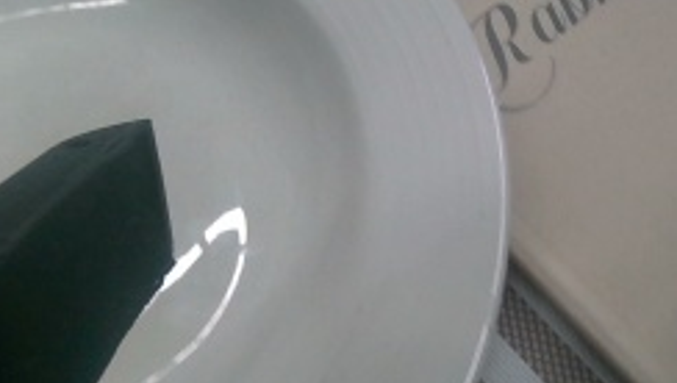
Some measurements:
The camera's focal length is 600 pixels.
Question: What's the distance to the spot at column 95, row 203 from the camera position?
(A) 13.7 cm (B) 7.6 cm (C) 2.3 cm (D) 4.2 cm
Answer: (B) 7.6 cm

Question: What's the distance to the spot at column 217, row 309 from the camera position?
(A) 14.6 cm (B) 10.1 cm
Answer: (A) 14.6 cm

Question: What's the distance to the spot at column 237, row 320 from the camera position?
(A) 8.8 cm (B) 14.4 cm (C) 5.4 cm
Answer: (B) 14.4 cm

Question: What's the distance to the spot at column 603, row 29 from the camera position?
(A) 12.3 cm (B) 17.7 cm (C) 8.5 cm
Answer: (B) 17.7 cm

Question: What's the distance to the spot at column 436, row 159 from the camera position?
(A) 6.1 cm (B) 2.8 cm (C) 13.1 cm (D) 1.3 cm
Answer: (C) 13.1 cm

